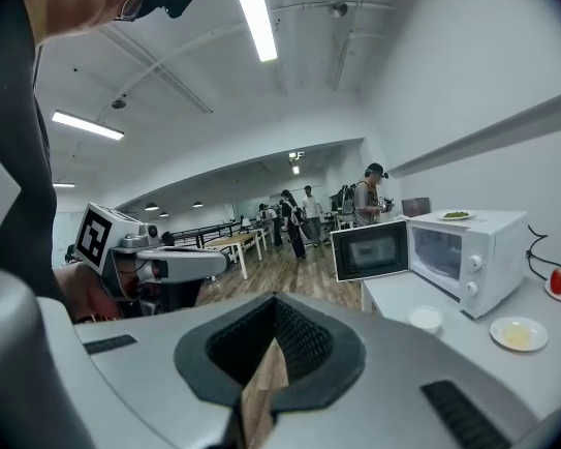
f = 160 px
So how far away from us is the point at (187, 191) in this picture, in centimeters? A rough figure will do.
About 409 cm.
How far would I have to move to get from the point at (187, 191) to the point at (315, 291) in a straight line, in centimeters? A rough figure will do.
Approximately 422 cm.
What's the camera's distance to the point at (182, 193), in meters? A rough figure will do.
I'd estimate 4.11 m.
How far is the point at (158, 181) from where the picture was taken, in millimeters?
Looks like 2851 mm.
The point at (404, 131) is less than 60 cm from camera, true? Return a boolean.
False
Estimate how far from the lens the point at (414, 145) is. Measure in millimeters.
Somewhere near 1372 mm.
